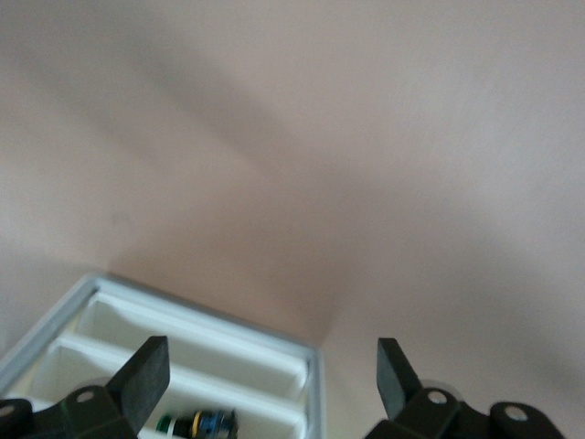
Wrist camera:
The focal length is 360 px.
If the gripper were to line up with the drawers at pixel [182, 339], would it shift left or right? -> Left
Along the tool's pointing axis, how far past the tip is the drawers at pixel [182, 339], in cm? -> 23.8 cm
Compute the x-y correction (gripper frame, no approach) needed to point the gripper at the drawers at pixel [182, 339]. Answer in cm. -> 12.1 cm to the left; 9.4 cm down
